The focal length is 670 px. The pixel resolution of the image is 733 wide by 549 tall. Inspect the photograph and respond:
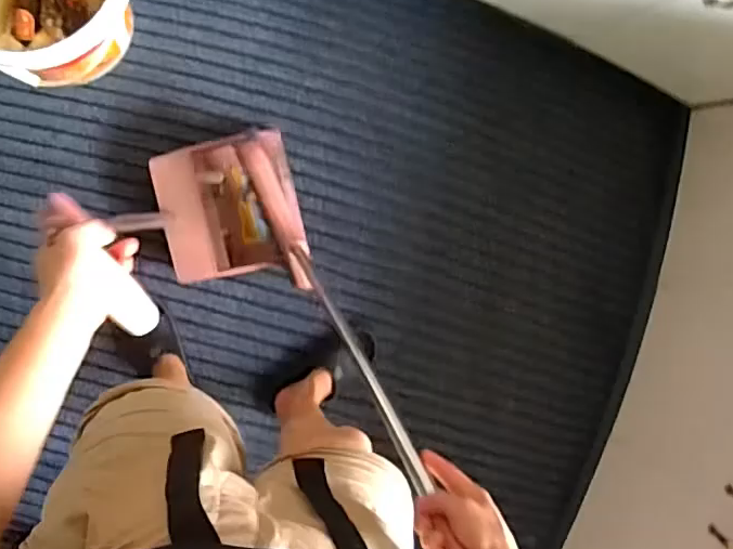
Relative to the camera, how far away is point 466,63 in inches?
53.62

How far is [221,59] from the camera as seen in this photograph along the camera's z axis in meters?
1.263

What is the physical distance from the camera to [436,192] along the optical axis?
137.1 cm

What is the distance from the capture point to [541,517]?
4.654ft

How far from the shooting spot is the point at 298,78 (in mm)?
1301

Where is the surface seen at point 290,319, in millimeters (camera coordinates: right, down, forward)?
(-151, 89, 1309)

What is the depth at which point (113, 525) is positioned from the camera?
43.5 cm

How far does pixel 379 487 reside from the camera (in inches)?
26.36

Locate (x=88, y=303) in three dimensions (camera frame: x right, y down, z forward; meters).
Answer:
(-0.215, 0.021, 0.488)

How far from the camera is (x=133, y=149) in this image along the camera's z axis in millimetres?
1254

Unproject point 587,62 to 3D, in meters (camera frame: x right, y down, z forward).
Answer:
(0.511, -0.463, 1.375)

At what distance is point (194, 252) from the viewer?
117.8 cm
